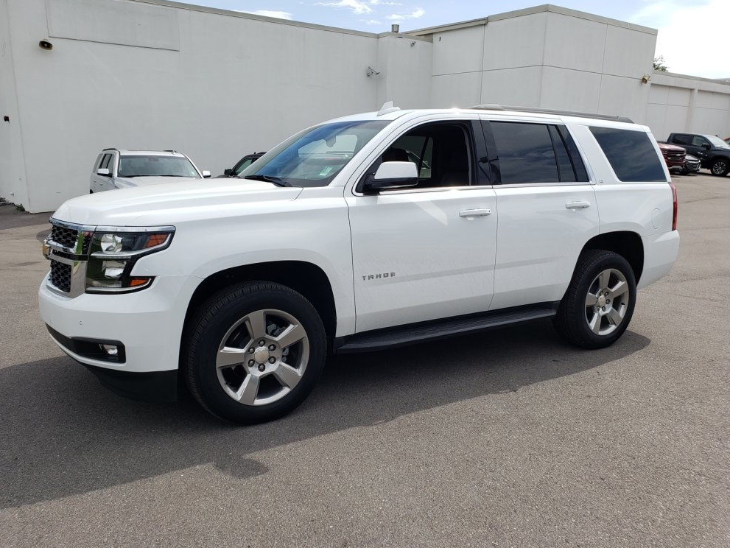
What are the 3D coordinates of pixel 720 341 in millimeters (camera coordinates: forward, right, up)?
(5414, 3267, -620)

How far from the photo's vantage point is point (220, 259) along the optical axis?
3.36 meters

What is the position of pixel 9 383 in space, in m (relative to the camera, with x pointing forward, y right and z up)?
(4.29, -2.61, -0.80)

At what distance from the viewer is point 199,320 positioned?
133 inches

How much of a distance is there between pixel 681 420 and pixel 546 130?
95.9 inches

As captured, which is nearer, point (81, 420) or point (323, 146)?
point (81, 420)

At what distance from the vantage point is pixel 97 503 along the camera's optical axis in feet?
9.39

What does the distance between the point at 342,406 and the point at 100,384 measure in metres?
1.80

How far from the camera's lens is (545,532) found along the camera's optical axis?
8.82ft

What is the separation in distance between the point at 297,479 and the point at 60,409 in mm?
1858

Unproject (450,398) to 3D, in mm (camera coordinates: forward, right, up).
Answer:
(4134, 602, -880)

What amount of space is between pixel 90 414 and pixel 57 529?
125cm

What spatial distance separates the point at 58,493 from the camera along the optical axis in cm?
293

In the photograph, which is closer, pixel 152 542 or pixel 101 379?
pixel 152 542

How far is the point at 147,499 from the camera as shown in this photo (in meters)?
2.90

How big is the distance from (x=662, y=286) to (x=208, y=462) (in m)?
6.46

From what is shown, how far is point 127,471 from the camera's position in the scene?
3.16 m

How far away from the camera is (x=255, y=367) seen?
363cm

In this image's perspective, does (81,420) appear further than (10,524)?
Yes

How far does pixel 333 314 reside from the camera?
153 inches

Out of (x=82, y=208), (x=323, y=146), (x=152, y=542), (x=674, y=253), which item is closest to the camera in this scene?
(x=152, y=542)

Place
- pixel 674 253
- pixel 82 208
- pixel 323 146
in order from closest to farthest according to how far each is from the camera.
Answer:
pixel 82 208, pixel 323 146, pixel 674 253

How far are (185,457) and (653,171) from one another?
4640mm
